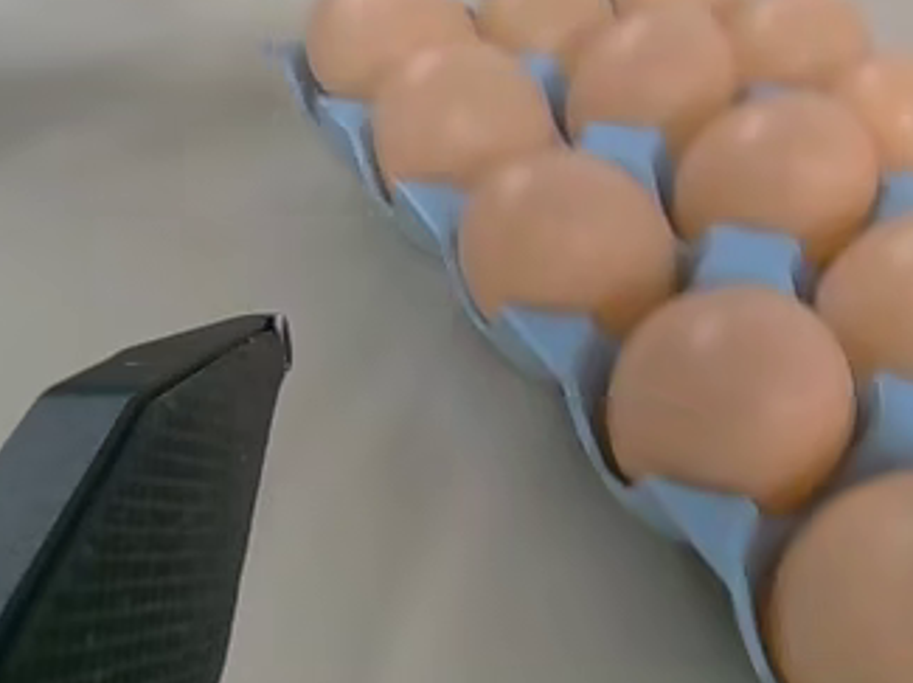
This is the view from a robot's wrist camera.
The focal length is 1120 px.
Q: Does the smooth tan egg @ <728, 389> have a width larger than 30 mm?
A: yes
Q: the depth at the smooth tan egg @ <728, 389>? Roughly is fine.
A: 178 mm
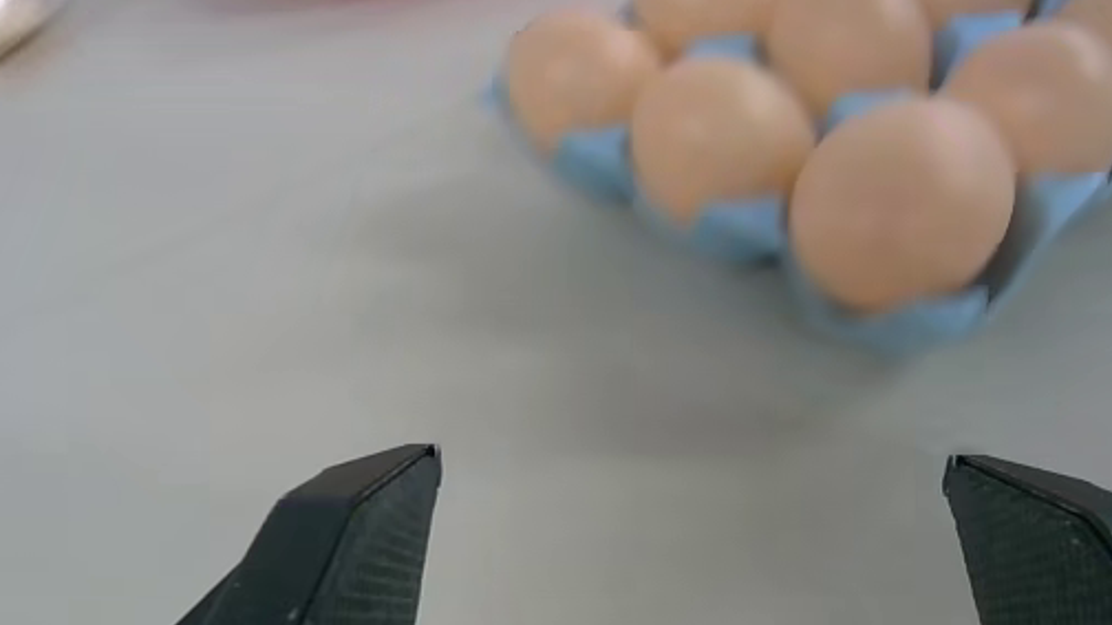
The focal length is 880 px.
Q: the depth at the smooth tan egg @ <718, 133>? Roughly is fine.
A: 183 mm
